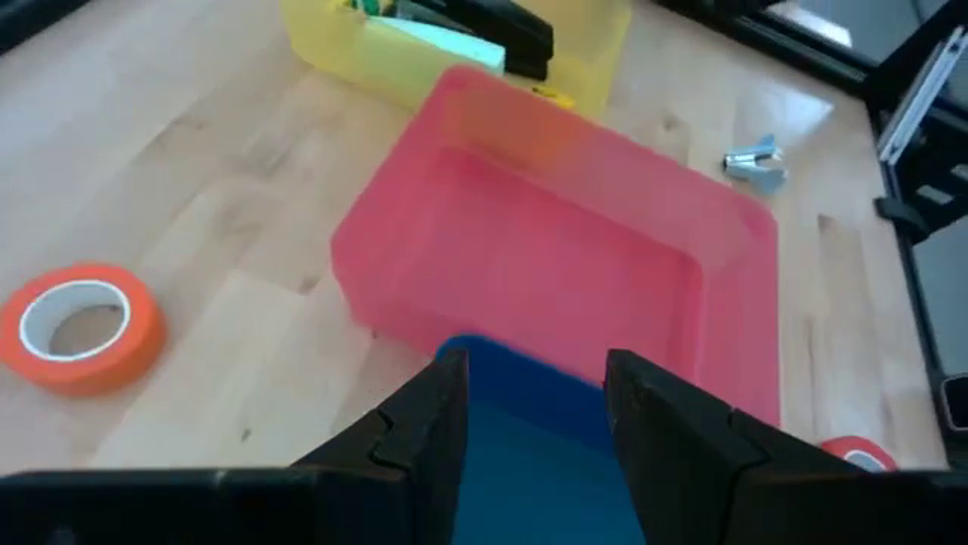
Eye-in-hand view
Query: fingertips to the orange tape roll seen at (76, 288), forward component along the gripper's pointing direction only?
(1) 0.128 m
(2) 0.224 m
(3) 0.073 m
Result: 1
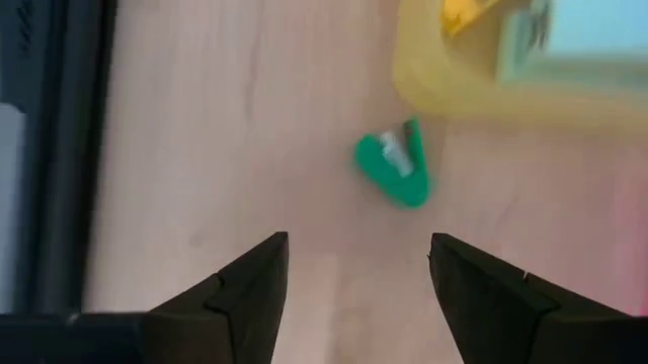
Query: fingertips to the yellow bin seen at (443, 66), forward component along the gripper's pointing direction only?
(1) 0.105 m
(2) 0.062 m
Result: 2
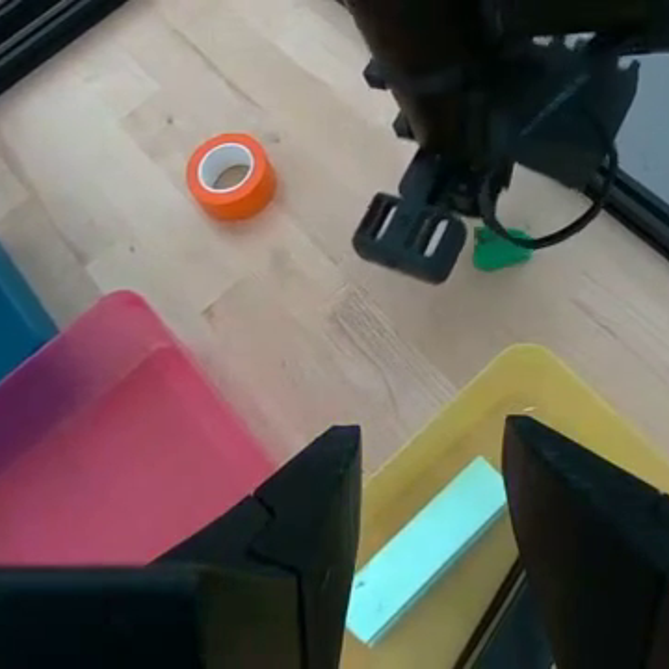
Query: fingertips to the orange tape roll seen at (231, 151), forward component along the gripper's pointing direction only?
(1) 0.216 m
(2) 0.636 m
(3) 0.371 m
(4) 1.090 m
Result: 3
